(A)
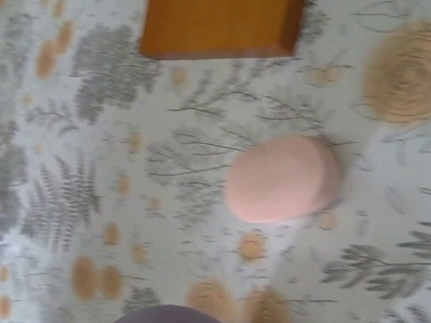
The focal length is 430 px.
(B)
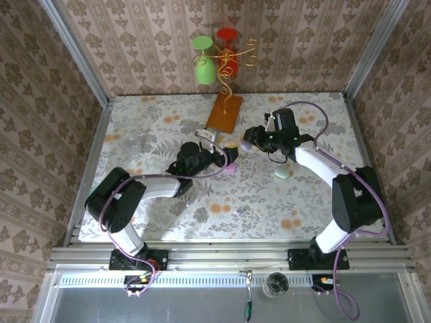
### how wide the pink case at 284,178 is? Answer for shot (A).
Approximately 4.2 centimetres.

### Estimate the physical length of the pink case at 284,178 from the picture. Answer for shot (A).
I make the pink case at 284,178 about 6.1 centimetres.

